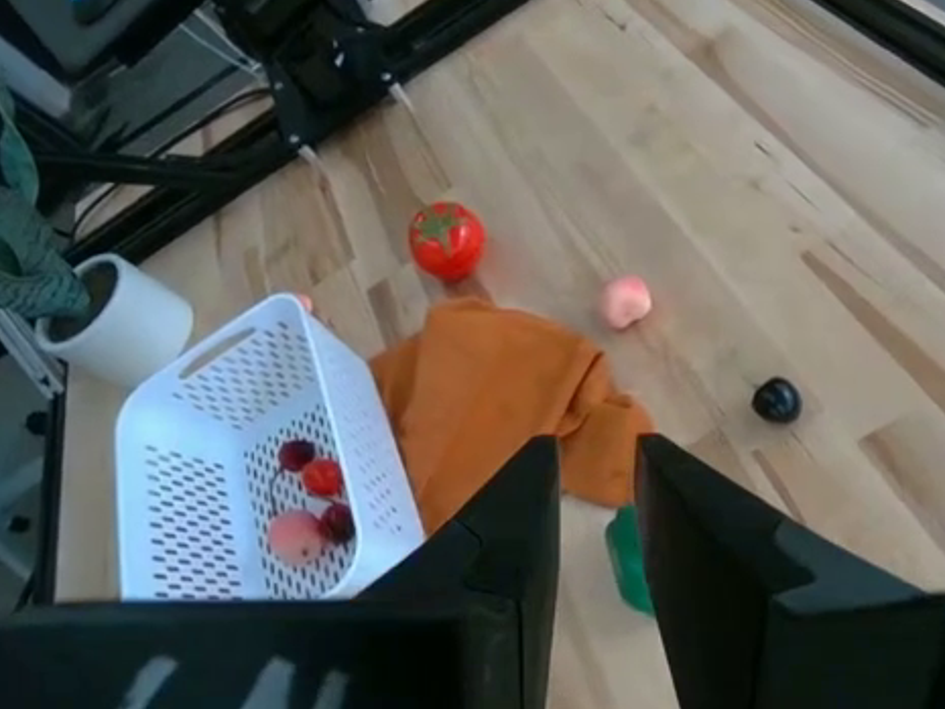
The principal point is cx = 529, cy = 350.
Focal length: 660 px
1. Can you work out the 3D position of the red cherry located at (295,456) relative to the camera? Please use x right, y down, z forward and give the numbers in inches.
[-6.4, 2.8, 17.1]
